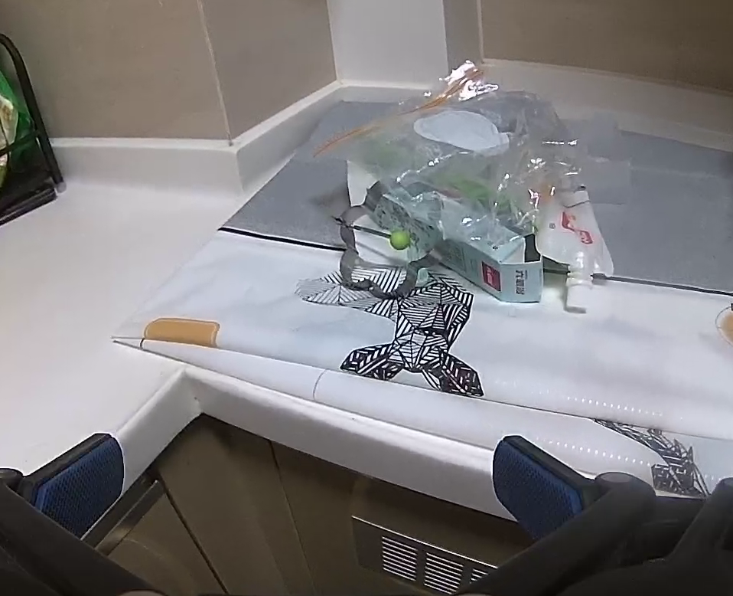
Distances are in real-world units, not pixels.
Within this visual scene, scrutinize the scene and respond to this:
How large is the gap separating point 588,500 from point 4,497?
0.343 feet

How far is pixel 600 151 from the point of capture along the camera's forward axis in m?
0.54

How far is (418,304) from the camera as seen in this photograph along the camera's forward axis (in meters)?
0.37

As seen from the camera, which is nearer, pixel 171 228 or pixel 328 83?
pixel 171 228

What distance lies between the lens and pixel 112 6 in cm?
49.4

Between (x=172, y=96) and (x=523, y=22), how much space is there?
46.4 cm

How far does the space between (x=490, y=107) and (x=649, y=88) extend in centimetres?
34.7

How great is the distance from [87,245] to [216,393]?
0.901ft

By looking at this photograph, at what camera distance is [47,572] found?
6.2cm

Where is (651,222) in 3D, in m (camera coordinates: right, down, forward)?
(0.248, -0.065, 0.449)

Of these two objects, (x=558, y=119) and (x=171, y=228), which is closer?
(x=558, y=119)

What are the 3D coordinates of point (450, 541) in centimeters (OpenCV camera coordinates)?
(6.1, 16.8, 36.9)

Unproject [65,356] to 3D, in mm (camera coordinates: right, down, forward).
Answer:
(-221, 43, 379)

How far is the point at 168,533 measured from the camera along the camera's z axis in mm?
381

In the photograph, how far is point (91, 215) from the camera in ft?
1.90

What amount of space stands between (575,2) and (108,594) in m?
0.78

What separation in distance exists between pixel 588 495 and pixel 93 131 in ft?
2.22

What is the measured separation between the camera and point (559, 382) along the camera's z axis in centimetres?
30.0

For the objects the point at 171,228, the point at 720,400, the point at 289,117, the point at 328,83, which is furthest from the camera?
the point at 328,83

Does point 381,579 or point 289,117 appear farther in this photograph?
point 289,117

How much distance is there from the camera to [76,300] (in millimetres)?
440

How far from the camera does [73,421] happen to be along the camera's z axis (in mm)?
324

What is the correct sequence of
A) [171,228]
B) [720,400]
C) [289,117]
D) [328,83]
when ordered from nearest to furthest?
[720,400] < [171,228] < [289,117] < [328,83]
